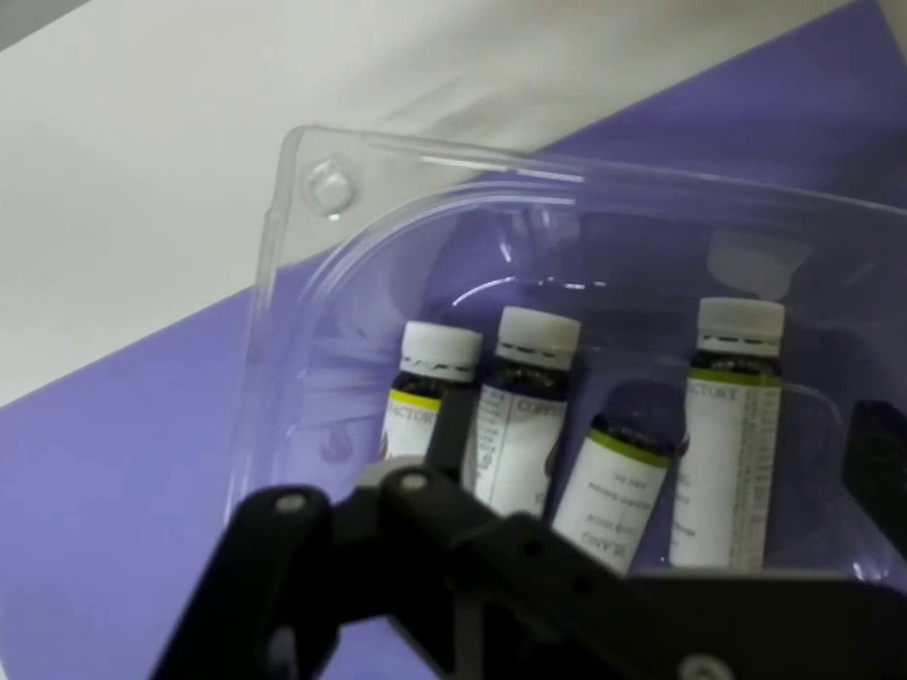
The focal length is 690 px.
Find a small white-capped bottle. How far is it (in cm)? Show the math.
Location: (729, 453)
Edges: (686, 430), (776, 440)
Apparent span = √((776 - 686)² + (440 - 430)²) = 91 px
Real span ≈ 2.4 cm
Distance = focal length × real span / apparent span = 690 × 2.4 / 91 = 18.2 cm
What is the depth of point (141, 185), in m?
0.219
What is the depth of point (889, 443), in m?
0.141
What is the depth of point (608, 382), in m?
0.202
